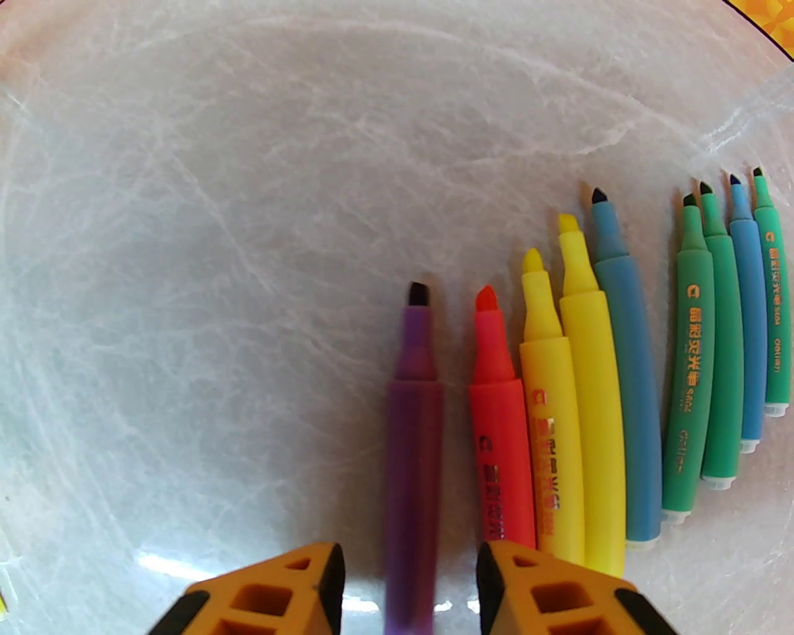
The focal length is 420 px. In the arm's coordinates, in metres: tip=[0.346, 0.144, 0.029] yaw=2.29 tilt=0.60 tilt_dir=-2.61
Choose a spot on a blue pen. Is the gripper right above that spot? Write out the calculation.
Blue pen: at (616, 268)
Going straight down, the gripper lands at: (403, 533)
Offset right in the image ≈ 0.065 m
Offset up in the image ≈ 0.072 m
Image right, in the arm's axes = (cos(yaw), sin(yaw)) = (cos(2.29), sin(2.29)) = (-0.659, 0.752)
Image up, in the arm's axes = (-sin(yaw), cos(yaw)) = (-0.752, -0.659)
Move = offset right × image right + offset up × image up = 0.065 × (-0.659, 0.752) + 0.072 × (-0.752, -0.659) = (-0.097, 0.001) m
Target = tip + move = (0.346, 0.144) + (-0.097, 0.001) = (0.249, 0.145) m
Distance to move = √((-0.097)² + 0.001²) = 0.097 m
Lined up (within 0.02 m)? 0.097 ≥ 0.02, so no
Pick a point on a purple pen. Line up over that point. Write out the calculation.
Purple pen: at (414, 424)
Going straight down, the gripper lands at: (403, 533)
Offset right in the image ≈ 0.003 m
Offset up in the image ≈ 0.029 m
Image right, in the arm's axes = (cos(yaw), sin(yaw)) = (cos(2.29), sin(2.29)) = (-0.659, 0.752)
Image up, in the arm's axes = (-sin(yaw), cos(yaw)) = (-0.752, -0.659)
Move = offset right × image right + offset up × image up = 0.003 × (-0.659, 0.752) + 0.029 × (-0.752, -0.659) = (-0.024, -0.017) m
Target = tip + move = (0.346, 0.144) + (-0.024, -0.017) = (0.322, 0.127) m
Distance to move = √((-0.024)² + (-0.017)²) = 0.029 m
Lined up before the move (within 0.02 m)? 0.029 ≥ 0.02, so no
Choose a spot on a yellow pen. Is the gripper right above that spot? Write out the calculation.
Yellow pen: at (583, 305)
Going straight down, the gripper lands at: (403, 533)
Offset right in the image ≈ 0.051 m
Offset up in the image ≈ 0.060 m
Image right, in the arm's axes = (cos(yaw), sin(yaw)) = (cos(2.29), sin(2.29)) = (-0.659, 0.752)
Image up, in the arm's axes = (-sin(yaw), cos(yaw)) = (-0.752, -0.659)
Move = offset right × image right + offset up × image up = 0.051 × (-0.659, 0.752) + 0.060 × (-0.752, -0.659) = (-0.079, -0.001) m
Target = tip + move = (0.346, 0.144) + (-0.079, -0.001) = (0.267, 0.143) m
Distance to move = √((-0.079)² + (-0.001)²) = 0.079 m
Lined up (within 0.02 m)? 0.079 ≥ 0.02, so no
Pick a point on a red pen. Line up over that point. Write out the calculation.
Red pen: at (494, 393)
Going straight down, the gripper lands at: (403, 533)
Offset right in the image ≈ 0.024 m
Offset up in the image ≈ 0.036 m
Image right, in the arm's axes = (cos(yaw), sin(yaw)) = (cos(2.29), sin(2.29)) = (-0.659, 0.752)
Image up, in the arm's axes = (-sin(yaw), cos(yaw)) = (-0.752, -0.659)
Move = offset right × image right + offset up × image up = 0.024 × (-0.659, 0.752) + 0.036 × (-0.752, -0.659) = (-0.043, -0.006) m
Target = tip + move = (0.346, 0.144) + (-0.043, -0.006) = (0.303, 0.138) m
Distance to move = √((-0.043)² + (-0.006)²) = 0.043 m
Lined up before the move (within 0.02 m)? 0.043 ≥ 0.02, so no
